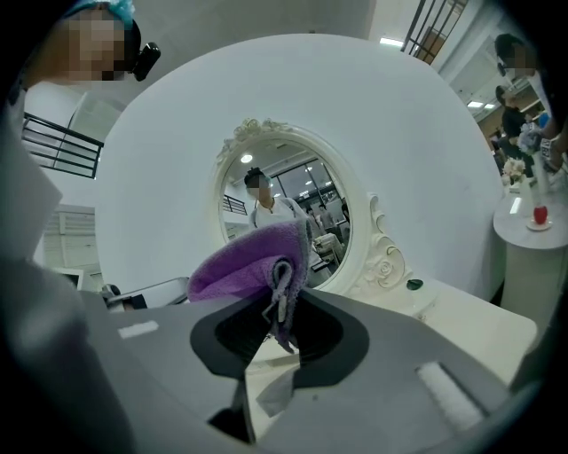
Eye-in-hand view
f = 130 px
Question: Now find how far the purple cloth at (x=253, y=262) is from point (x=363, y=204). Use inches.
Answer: 16.1 inches

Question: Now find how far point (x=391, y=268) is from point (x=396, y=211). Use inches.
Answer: 7.5 inches

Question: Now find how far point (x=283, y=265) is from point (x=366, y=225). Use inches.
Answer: 15.4 inches

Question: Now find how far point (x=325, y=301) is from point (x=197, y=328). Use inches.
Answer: 2.8 inches

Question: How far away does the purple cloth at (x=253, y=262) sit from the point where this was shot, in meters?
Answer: 0.103 meters

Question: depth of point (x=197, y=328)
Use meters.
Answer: 0.044 meters

